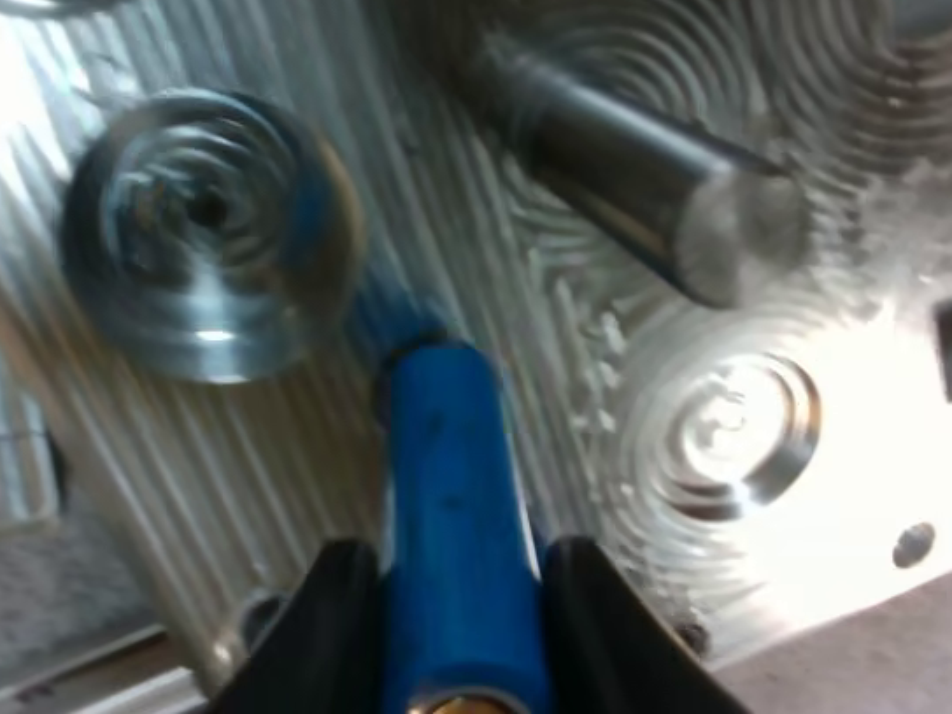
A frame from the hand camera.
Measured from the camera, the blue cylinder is 4.1 inches away.
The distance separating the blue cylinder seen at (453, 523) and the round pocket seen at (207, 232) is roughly 2.5 inches.
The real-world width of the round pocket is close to 1.6 inches.
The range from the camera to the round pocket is 5.9 inches.
